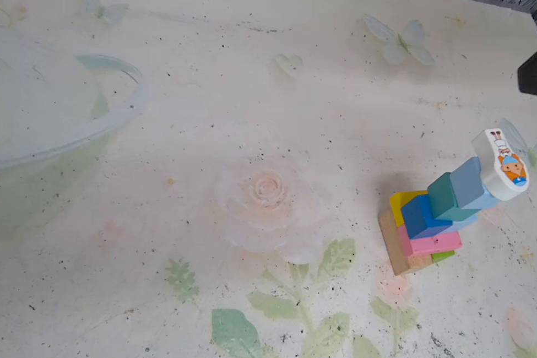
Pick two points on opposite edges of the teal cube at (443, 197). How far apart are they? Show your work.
Physical span ≈ 3.9 cm
Edges: (433, 181), (459, 221)
Apparent span = √((459 - 433)² + (221 - 181)²) = 48 px
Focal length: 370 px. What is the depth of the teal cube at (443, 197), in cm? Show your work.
Distance = focal length × physical span / apparent span = 370 × 3.9 / 48 = 30.1 cm
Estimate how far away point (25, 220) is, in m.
0.280
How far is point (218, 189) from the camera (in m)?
0.345
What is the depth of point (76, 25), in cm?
35.5
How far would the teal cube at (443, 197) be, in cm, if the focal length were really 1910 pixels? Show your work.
Distance = focal length × physical span / apparent span = 1910 × 3.9 / 48 = 155.2 cm
